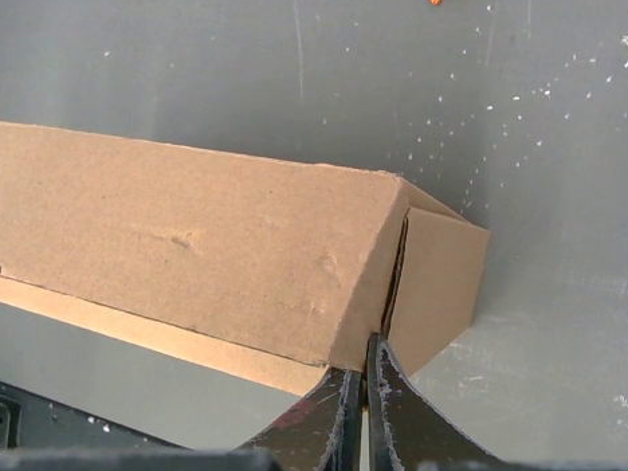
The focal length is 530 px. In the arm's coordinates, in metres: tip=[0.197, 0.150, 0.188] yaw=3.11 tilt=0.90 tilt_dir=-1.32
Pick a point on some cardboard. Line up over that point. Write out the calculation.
Cardboard: pixel (259, 270)
Spot straight below the gripper: (420, 326)
Gap right in the image ≈ -0.033 m
Gap up in the image ≈ 0.022 m
Image right, in the arm's axes = (cos(yaw), sin(yaw)) = (cos(3.11), sin(3.11)) = (-1.000, 0.032)
Image up, in the arm's axes = (-sin(yaw), cos(yaw)) = (-0.032, -1.000)
Move = gap right * image right + gap up * image up = -0.033 * (-1.000, 0.032) + 0.022 * (-0.032, -1.000) = (0.032, -0.023) m
New position = tip + move = (0.197, 0.150) + (0.032, -0.023) = (0.229, 0.127) m
Distance to move = sqrt(0.032^2 + (-0.023)^2) = 0.039 m
Lined up before the move (within 0.02 m)? 0.039 >= 0.02, so no
